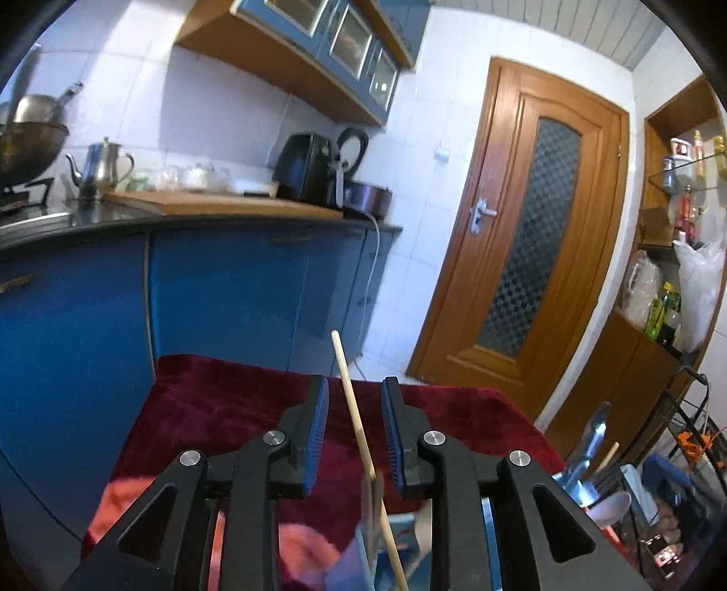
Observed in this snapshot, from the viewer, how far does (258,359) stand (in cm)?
72.4

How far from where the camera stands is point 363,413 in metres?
0.358

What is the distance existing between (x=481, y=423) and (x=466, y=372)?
113.2 cm

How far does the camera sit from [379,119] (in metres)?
1.196

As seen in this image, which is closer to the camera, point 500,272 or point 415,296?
point 500,272

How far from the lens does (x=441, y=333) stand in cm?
143.7

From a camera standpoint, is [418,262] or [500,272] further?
[418,262]

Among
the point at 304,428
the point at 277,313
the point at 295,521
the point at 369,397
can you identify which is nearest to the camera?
the point at 304,428

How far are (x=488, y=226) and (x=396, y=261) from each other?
0.521 metres

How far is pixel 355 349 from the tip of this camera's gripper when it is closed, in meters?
1.431

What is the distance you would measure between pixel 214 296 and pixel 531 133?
1508mm

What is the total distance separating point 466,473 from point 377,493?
0.197 feet

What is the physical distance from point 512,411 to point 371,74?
135.9 centimetres

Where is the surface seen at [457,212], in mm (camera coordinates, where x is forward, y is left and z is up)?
(1260, -496, 484)

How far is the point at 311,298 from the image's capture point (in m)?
0.878

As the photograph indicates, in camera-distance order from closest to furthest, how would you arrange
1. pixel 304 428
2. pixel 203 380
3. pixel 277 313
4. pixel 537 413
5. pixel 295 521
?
pixel 304 428
pixel 295 521
pixel 203 380
pixel 277 313
pixel 537 413

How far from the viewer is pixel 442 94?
111.3 centimetres

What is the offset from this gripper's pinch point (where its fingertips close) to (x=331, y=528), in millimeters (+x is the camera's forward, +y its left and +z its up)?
(63, 23, -157)

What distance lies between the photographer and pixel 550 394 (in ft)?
4.129

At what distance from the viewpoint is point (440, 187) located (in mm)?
1277

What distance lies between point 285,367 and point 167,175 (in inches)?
26.98

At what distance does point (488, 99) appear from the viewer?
1.015 metres

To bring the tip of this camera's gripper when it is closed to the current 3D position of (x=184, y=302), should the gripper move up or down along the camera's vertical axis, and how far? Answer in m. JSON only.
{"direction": "up", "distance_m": 0.051}

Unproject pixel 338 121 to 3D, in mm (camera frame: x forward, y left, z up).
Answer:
(1320, 103, 1066)

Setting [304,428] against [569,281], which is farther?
[569,281]

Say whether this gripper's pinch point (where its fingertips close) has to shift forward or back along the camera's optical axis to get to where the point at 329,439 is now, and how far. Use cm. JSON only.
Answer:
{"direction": "forward", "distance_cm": 16.8}

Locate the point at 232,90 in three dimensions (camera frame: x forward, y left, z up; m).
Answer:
(0.726, 0.463, 0.823)
